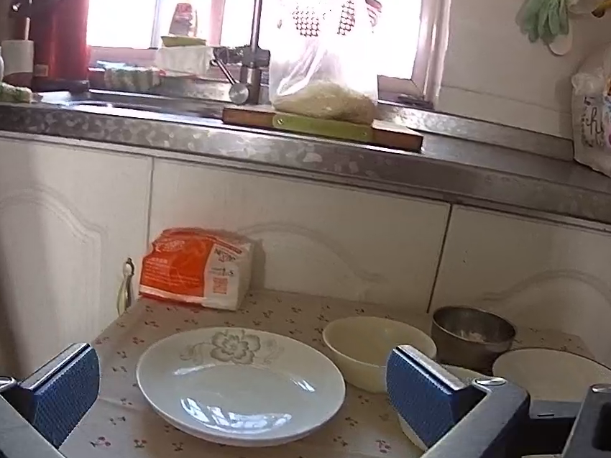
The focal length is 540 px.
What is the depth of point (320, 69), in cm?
70.5
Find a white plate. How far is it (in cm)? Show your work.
Position in the image: (225, 385)
Edge pixels: (136, 373), (342, 400)
Span in pixels = sqrt((342 - 136)**2 + (400 - 373)**2) = 208 px
Actual span ~ 16.5 cm
Distance from the camera = focal length * actual span / span in pixels = 540 * 16.5 / 208 = 42.8 cm
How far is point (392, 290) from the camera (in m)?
0.639
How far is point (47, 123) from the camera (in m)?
0.646
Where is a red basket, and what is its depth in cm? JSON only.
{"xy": [309, 3], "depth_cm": 98.6}
